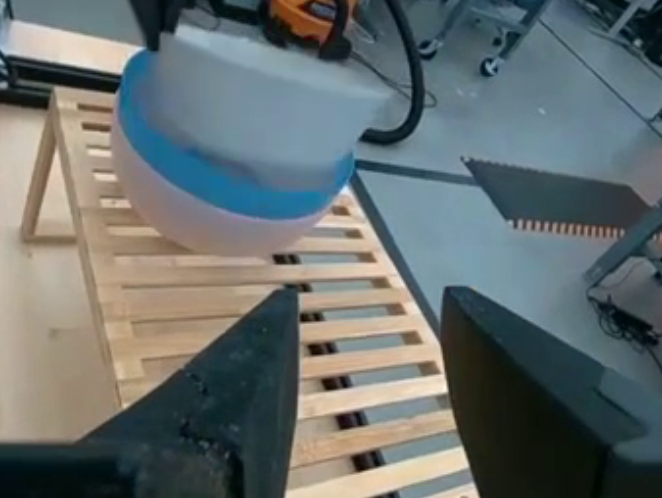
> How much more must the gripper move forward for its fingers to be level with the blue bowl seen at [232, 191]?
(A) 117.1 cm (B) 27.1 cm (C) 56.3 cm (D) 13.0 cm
B
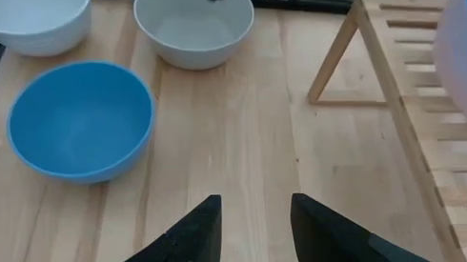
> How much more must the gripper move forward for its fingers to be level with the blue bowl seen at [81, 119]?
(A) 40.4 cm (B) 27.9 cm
B
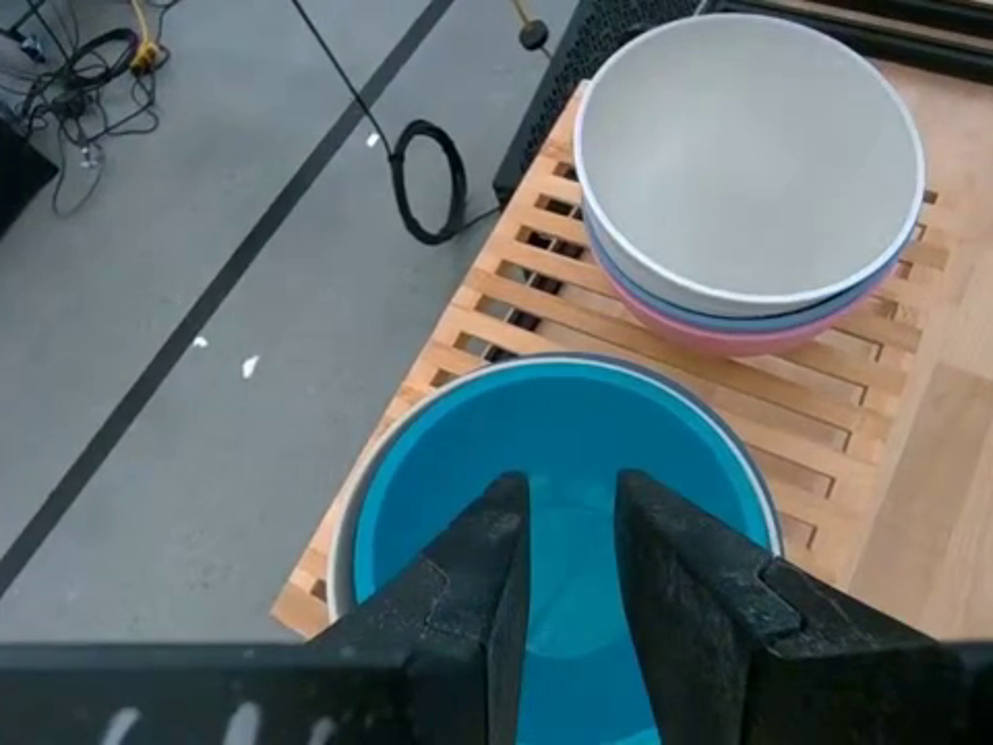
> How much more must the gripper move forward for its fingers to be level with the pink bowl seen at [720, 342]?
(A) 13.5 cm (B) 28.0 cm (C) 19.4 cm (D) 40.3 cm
C
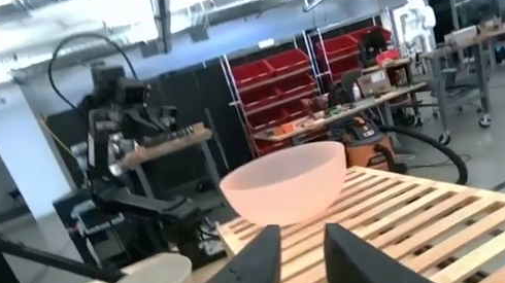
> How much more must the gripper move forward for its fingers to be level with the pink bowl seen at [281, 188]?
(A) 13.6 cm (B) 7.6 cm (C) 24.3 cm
C
